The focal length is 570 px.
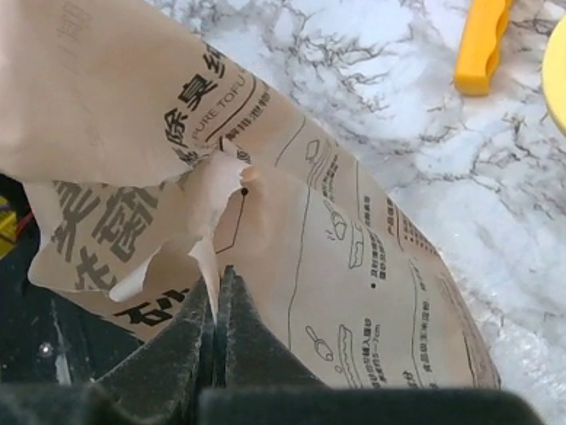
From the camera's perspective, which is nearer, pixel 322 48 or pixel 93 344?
pixel 93 344

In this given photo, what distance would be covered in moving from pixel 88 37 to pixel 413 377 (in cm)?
14.7

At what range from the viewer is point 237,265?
0.510 ft

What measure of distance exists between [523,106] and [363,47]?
5.58 inches

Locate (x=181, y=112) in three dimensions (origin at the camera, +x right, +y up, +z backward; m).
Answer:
(-0.028, 0.027, -0.153)

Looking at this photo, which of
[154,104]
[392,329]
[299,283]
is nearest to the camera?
[154,104]

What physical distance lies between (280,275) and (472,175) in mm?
218

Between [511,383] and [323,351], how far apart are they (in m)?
0.152

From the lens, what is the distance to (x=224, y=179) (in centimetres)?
15.9

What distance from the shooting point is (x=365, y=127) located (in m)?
0.406

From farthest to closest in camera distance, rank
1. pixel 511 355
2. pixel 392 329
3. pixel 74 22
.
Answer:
pixel 511 355 → pixel 392 329 → pixel 74 22

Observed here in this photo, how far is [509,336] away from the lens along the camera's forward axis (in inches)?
11.44

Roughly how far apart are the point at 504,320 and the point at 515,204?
69 millimetres

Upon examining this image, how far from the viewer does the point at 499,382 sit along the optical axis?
281 mm

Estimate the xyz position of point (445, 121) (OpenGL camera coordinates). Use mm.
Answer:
(105, 59, -378)

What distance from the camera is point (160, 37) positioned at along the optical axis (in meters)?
0.141

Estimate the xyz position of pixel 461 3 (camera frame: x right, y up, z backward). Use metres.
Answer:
(0.132, 0.154, -0.429)

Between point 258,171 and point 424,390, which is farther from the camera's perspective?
point 258,171

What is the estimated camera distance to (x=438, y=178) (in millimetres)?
358

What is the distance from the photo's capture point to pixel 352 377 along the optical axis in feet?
0.570

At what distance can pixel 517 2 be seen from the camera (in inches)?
15.94

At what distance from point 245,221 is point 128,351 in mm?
273

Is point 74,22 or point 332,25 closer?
point 74,22
